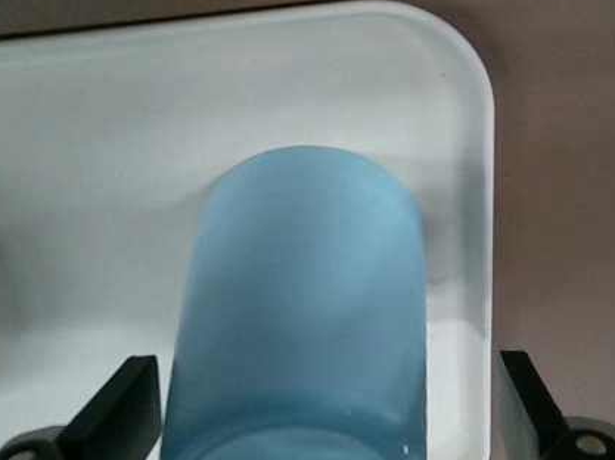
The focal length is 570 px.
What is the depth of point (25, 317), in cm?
19.9
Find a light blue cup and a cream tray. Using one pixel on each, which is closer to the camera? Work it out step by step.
Light blue cup: at (297, 319), depth: about 12.8 cm
Cream tray: at (68, 171), depth: about 17.4 cm
Comparison: 12.8 < 17.4
Closer to the camera: light blue cup
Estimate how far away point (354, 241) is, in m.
0.150
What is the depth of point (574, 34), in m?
0.165
